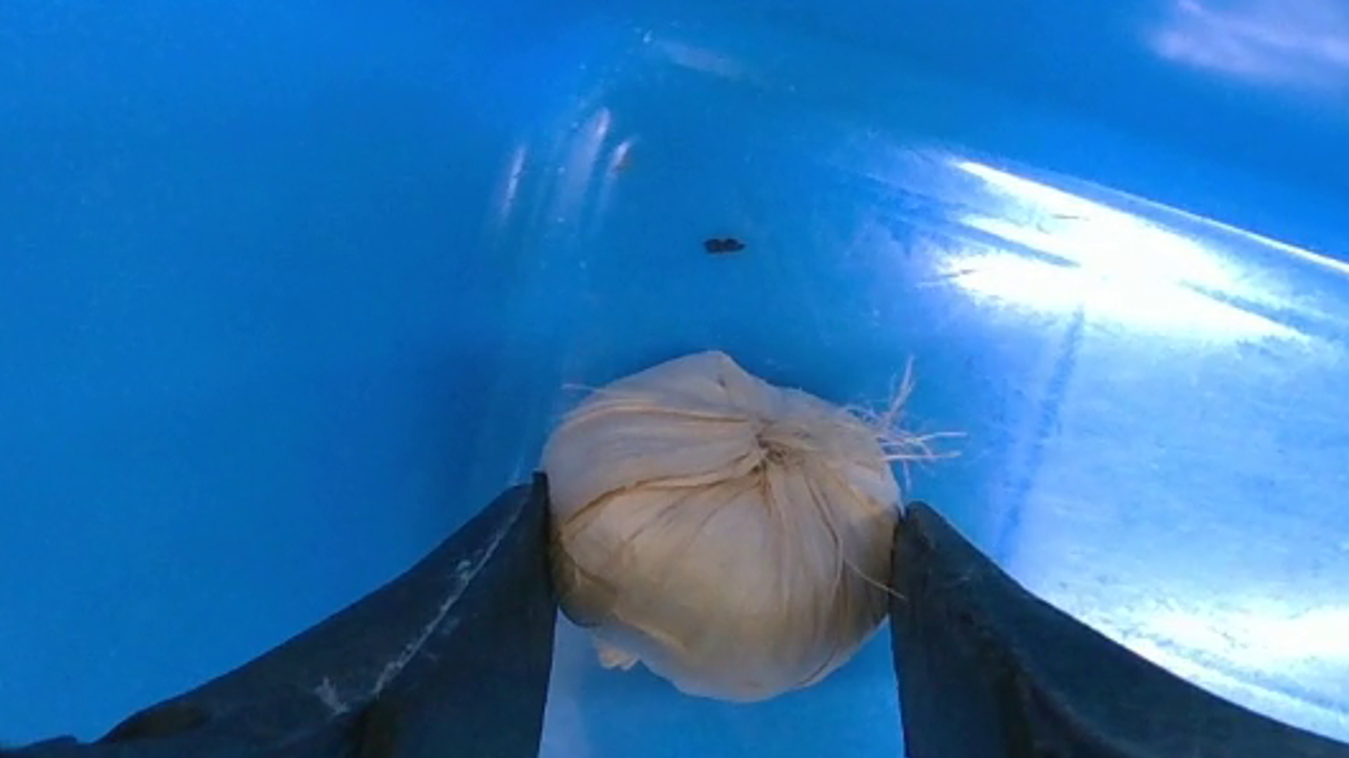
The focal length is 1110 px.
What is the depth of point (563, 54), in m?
0.16
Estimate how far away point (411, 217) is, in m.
0.14
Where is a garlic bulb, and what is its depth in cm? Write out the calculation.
Position in the image: (724, 492)
Opposite edges: (693, 692), (737, 364)
Span in pixels = sqrt((737 - 693)^2 + (692 - 364)^2) = 331 px
Actual span: about 4.4 cm
Distance from the camera = focal length * actual span / span in pixels = 1110 * 4.4 / 331 = 14.8 cm
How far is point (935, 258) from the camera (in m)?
0.16
